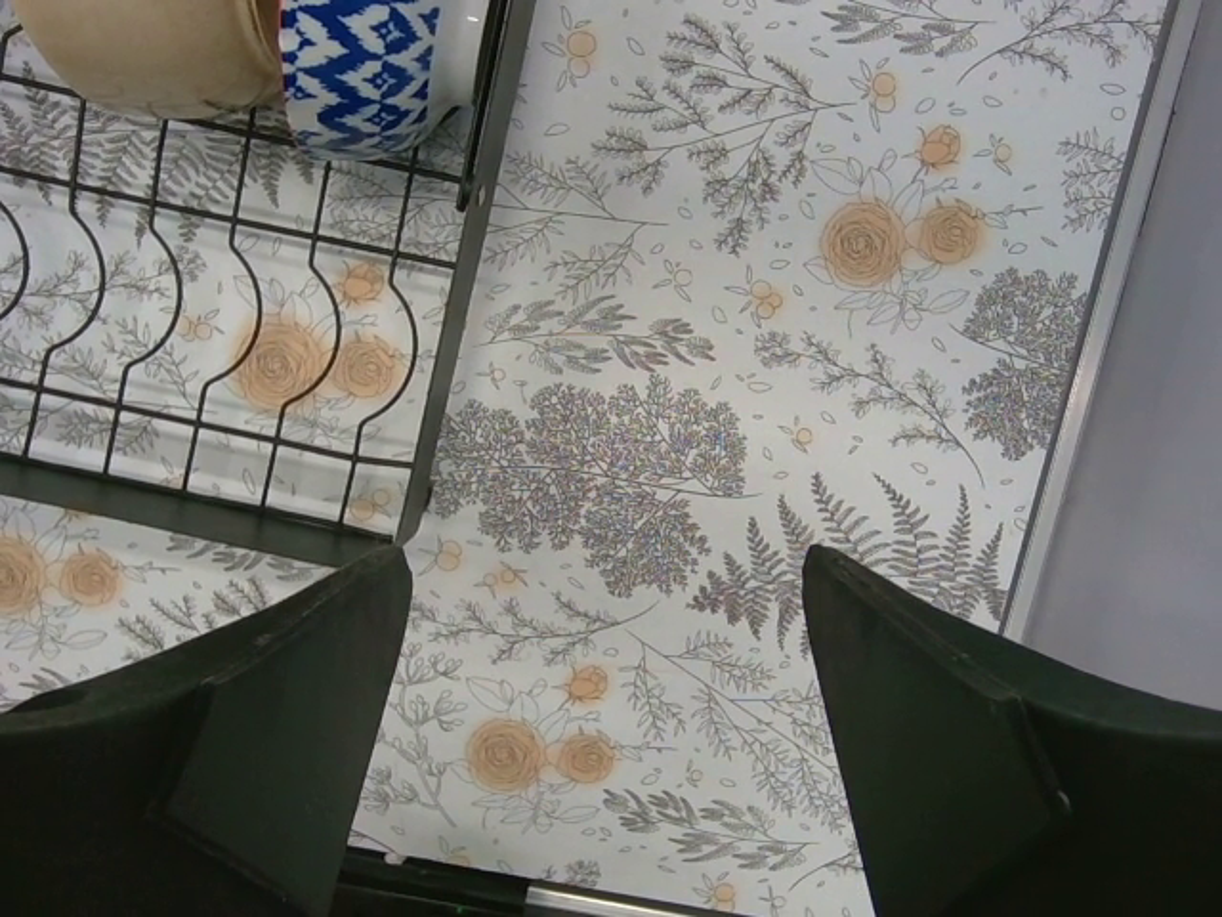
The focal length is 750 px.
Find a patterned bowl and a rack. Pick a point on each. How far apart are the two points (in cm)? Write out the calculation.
Patterned bowl: at (375, 67), depth ≈ 24.2 cm
Rack: at (90, 415), depth ≈ 35.4 cm
Difference across the image ≈ 20.1 cm
Depth difference = 35.4 - 24.2 = 11.2 cm
Straight-line distance = √(difference across the image² + depth difference²) = √(20.1² + 11.2²) = 23.0 cm
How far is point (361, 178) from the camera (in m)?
0.342
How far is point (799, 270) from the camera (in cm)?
35.0
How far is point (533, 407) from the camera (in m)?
0.356
